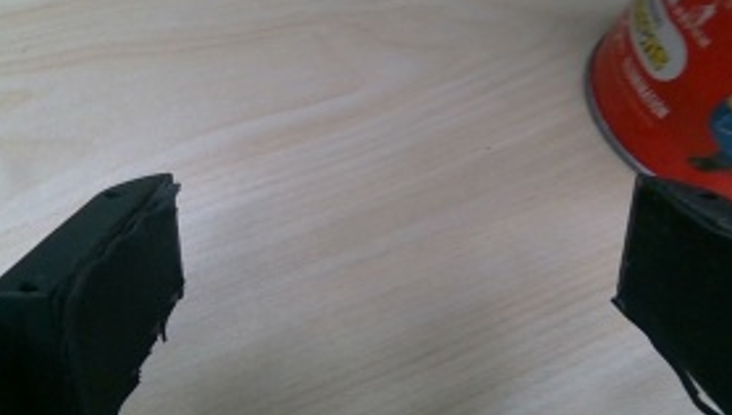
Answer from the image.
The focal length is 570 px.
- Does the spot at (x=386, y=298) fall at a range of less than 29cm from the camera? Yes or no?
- yes
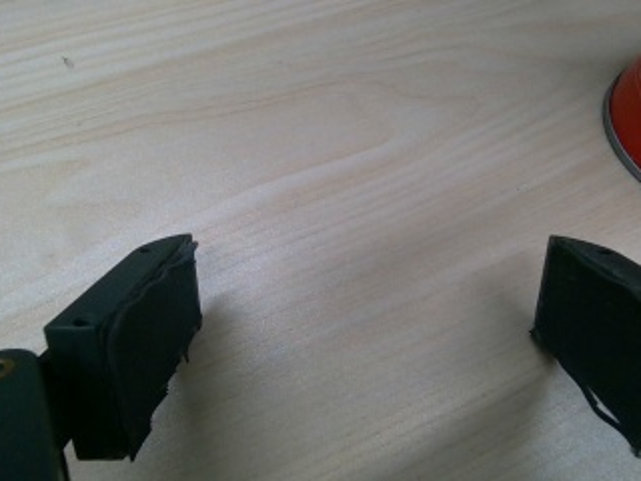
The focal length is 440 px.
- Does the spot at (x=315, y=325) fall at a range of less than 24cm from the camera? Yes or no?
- yes
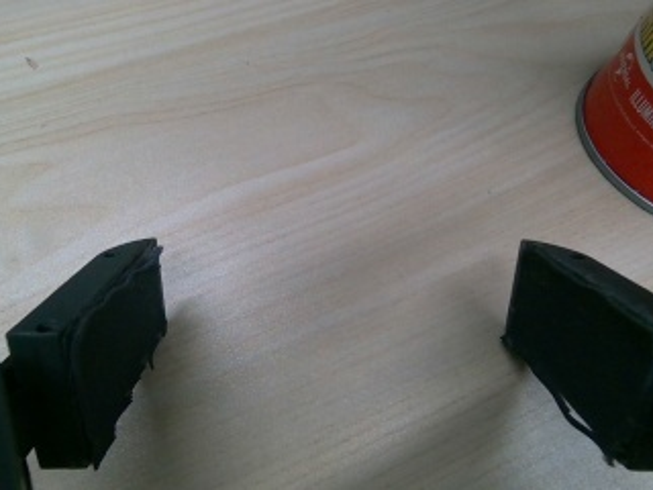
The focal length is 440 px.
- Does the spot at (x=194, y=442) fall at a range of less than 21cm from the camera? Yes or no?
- yes
